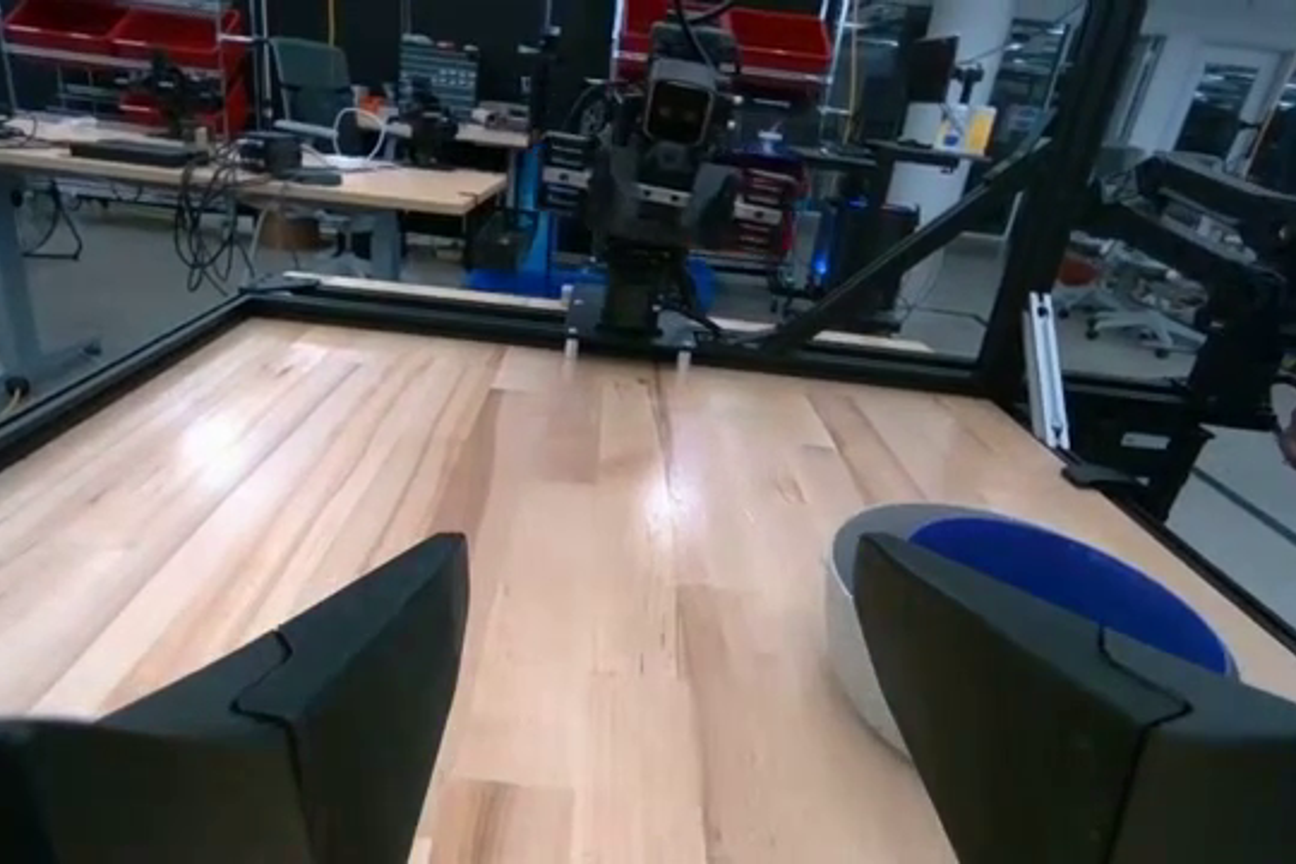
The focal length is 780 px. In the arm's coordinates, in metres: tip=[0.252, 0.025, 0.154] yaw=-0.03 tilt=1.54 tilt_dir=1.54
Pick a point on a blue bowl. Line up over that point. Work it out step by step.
Blue bowl: pixel (1026, 555)
Going straight down, the gripper lands: below the picture
Gap right in the picture ≈ 0.206 m
Gap up in the picture ≈ 0.226 m
Picture right, in the arm's axes = (cos(yaw), sin(yaw)) = (cos(-0.03), sin(-0.03)) = (1.000, -0.030)
Picture up, in the arm's axes = (-sin(yaw), cos(yaw)) = (0.030, 1.000)
Move = gap right × picture right + gap up × picture up = 0.206 × (1.000, -0.030) + 0.226 × (0.030, 1.000) = (0.213, 0.220) m
Goal = tip + move = (0.252, 0.025) + (0.213, 0.220) = (0.465, 0.245) m
Length of the move = √(0.213² + 0.220²) = 0.306 m
Lined up before the move (within 0.02 m)? 0.306 ≥ 0.02, so no
